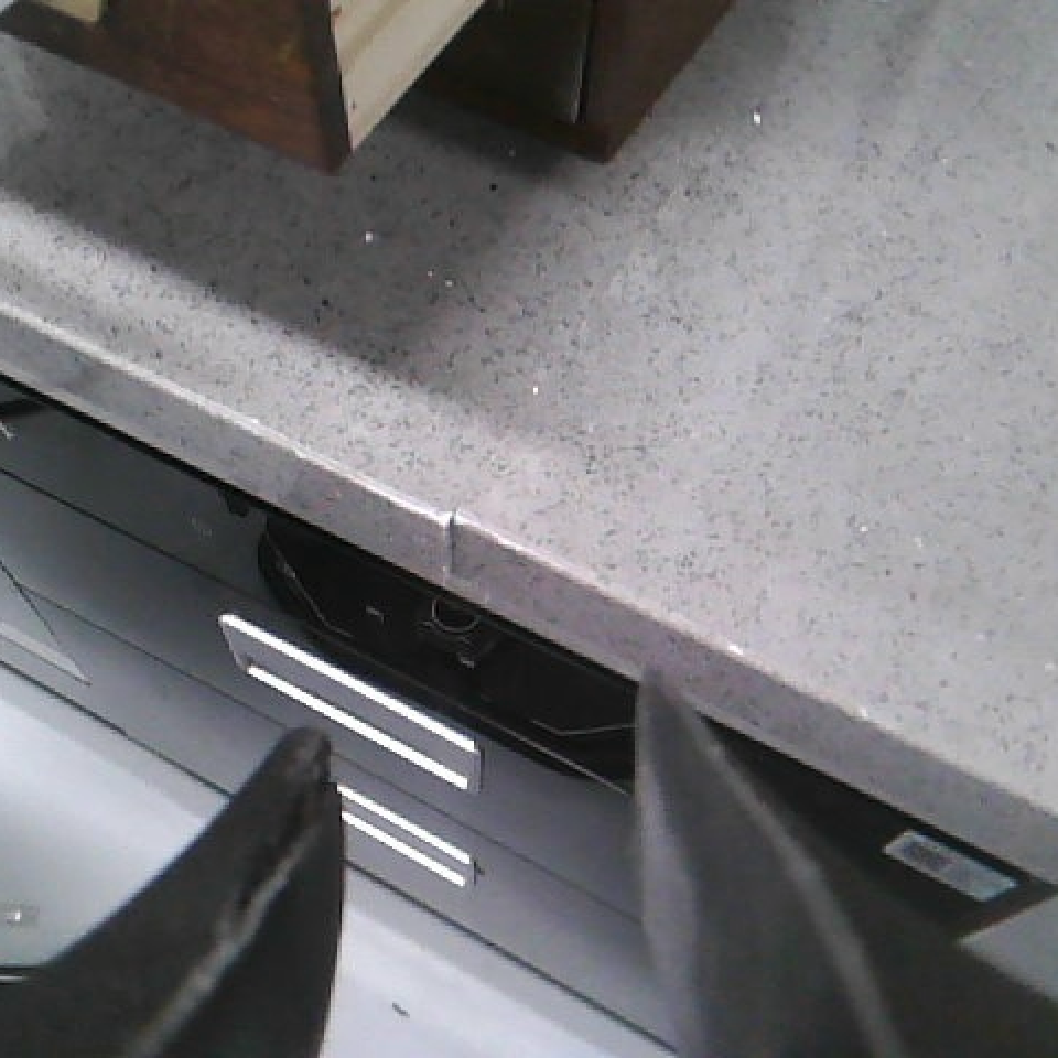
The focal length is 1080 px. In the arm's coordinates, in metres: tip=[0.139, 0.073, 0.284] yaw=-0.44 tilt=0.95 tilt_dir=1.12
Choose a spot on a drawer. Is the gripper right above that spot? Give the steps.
Drawer: at (300, 76)
Going straight down, the gripper lands at: (498, 1045)
Gap right in the picture ~ -0.041 m
Gap up in the picture ~ 0.182 m
Picture right, in the arm's axes = (cos(yaw), sin(yaw)) = (cos(-0.44), sin(-0.44)) = (0.905, -0.426)
Picture up, in the arm's axes = (-sin(yaw), cos(yaw)) = (0.426, 0.905)
Move = gap right * picture right + gap up * picture up = -0.041 * (0.905, -0.426) + 0.182 * (0.426, 0.905) = (0.040, 0.182) m
New position = tip + move = (0.139, 0.073) + (0.040, 0.182) = (0.179, 0.255) m
Distance to move = sqrt(0.040**2 + 0.182**2) = 0.186 m
Lined up (within 0.02 m)? 0.186 >= 0.02, so no
